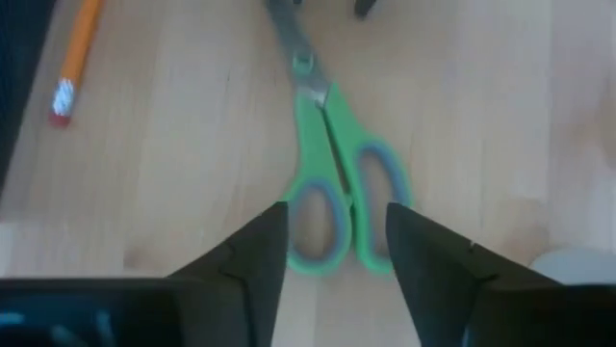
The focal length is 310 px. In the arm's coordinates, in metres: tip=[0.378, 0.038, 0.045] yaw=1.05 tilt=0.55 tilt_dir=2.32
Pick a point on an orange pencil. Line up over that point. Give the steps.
Orange pencil: pixel (84, 27)
Spot straight below the gripper: (312, 228)
Gap right in the image: about -0.104 m
Gap up in the image: about 0.088 m
Image right, in the arm's axes = (cos(yaw), sin(yaw)) = (cos(1.05), sin(1.05)) = (0.498, 0.867)
Image up, in the arm's axes = (-sin(yaw), cos(yaw)) = (-0.867, 0.498)
Move = gap right * image right + gap up * image up = -0.104 * (0.498, 0.867) + 0.088 * (-0.867, 0.498) = (-0.128, -0.046) m
Target = tip + move = (0.378, 0.038) + (-0.128, -0.046) = (0.250, -0.008) m
Distance to move = sqrt((-0.128)^2 + (-0.046)^2) = 0.136 m
Lined up before the move (within 0.02 m)? 0.136 >= 0.02, so no
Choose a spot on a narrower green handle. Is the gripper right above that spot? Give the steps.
Narrower green handle: pixel (318, 177)
Spot straight below the gripper: (312, 228)
Gap right in the image: about 0.002 m
Gap up in the image: about 0.024 m
Image right, in the arm's axes = (cos(yaw), sin(yaw)) = (cos(1.05), sin(1.05)) = (0.498, 0.867)
Image up, in the arm's axes = (-sin(yaw), cos(yaw)) = (-0.867, 0.498)
Move = gap right * image right + gap up * image up = 0.002 * (0.498, 0.867) + 0.024 * (-0.867, 0.498) = (-0.020, 0.014) m
Target = tip + move = (0.378, 0.038) + (-0.020, 0.014) = (0.358, 0.052) m
Distance to move = sqrt((-0.020)^2 + 0.014^2) = 0.024 m
Lined up (within 0.02 m)? 0.024 >= 0.02, so no
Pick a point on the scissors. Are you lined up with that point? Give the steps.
Scissors: pixel (330, 130)
Spot straight below the gripper: (312, 228)
Gap right in the image: about 0.009 m
Gap up in the image: about 0.049 m
Image right, in the arm's axes = (cos(yaw), sin(yaw)) = (cos(1.05), sin(1.05)) = (0.498, 0.867)
Image up, in the arm's axes = (-sin(yaw), cos(yaw)) = (-0.867, 0.498)
Move = gap right * image right + gap up * image up = 0.009 * (0.498, 0.867) + 0.049 * (-0.867, 0.498) = (-0.038, 0.032) m
Target = tip + move = (0.378, 0.038) + (-0.038, 0.032) = (0.340, 0.070) m
Distance to move = sqrt((-0.038)^2 + 0.032^2) = 0.050 m
Lined up (within 0.02 m)? 0.050 >= 0.02, so no
